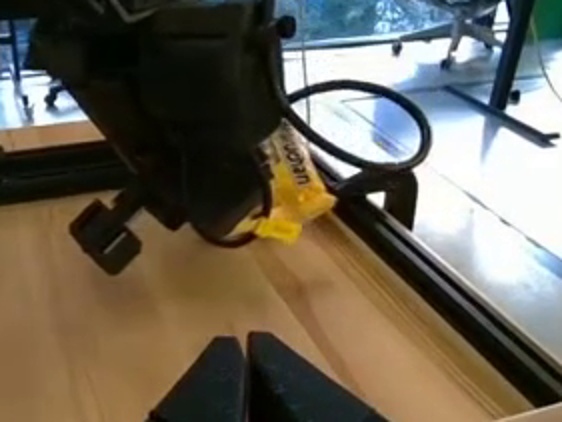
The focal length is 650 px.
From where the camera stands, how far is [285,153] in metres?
0.519

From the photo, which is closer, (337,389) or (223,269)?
(337,389)

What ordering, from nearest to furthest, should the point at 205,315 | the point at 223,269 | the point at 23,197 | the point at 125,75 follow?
1. the point at 125,75
2. the point at 205,315
3. the point at 223,269
4. the point at 23,197

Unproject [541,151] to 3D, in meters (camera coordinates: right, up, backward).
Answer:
(1.063, 0.244, -2.901)

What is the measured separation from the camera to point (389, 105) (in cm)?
331.3

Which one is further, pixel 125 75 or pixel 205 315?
pixel 205 315

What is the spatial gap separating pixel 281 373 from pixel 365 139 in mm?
2886

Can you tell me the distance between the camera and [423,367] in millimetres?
415

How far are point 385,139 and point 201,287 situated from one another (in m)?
2.551

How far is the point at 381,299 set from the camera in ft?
1.553

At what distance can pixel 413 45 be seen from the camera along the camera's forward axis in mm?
4095

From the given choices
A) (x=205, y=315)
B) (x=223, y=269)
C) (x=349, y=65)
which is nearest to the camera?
(x=205, y=315)

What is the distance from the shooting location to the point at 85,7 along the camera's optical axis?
1.098 ft

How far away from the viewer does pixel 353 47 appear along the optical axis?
12.870 feet

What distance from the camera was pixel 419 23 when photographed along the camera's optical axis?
3966 millimetres

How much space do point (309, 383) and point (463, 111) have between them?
3.339 meters

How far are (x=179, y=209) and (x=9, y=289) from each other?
0.460 feet

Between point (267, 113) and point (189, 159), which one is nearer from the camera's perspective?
point (267, 113)

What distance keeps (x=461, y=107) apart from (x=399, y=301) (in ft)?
9.877

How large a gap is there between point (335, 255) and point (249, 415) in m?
0.438

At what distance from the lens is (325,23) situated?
3.790 metres

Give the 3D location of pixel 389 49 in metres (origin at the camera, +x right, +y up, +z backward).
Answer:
(0.611, 0.944, -4.000)

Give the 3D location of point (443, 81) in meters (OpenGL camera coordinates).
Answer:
(0.834, 0.680, -3.633)
